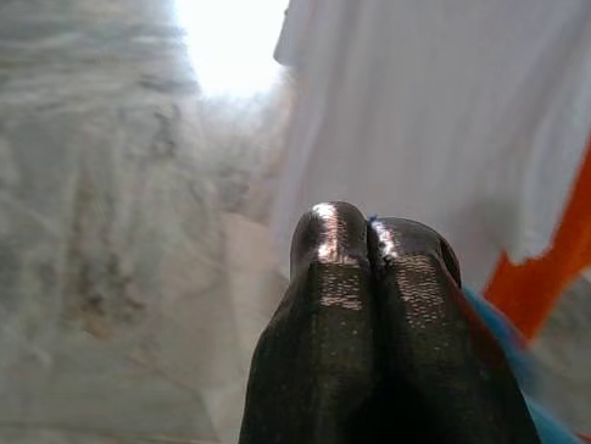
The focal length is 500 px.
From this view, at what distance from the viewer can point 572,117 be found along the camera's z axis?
50.8 cm

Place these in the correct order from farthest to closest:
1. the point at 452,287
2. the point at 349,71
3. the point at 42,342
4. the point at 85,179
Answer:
the point at 85,179
the point at 42,342
the point at 349,71
the point at 452,287

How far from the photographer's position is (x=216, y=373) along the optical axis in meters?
0.884

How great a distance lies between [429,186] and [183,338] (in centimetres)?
53.3

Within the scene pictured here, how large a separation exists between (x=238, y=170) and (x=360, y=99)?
58.9 centimetres

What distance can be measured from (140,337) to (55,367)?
0.478ft

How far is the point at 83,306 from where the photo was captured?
954 millimetres

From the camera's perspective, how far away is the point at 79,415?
0.857m

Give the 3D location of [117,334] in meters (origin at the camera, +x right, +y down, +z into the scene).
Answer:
(-0.321, 0.204, 0.923)

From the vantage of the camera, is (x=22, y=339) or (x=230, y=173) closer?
(x=22, y=339)

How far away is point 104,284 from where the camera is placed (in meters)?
0.986

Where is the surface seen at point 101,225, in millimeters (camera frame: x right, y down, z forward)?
(-414, 6, 1084)

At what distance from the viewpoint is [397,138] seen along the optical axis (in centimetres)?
67.6

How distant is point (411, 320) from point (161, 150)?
4.157ft

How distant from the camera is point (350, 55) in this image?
0.676 metres

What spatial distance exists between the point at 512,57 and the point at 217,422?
0.710m

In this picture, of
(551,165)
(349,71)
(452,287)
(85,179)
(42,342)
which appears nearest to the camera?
(452,287)

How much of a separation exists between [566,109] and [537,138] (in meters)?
0.046

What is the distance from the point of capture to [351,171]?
0.758 metres

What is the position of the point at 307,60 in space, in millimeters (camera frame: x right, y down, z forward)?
(19, -244, 733)

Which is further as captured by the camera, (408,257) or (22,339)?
(22,339)

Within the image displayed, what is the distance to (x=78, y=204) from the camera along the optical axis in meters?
1.120

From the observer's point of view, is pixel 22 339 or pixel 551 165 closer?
pixel 551 165
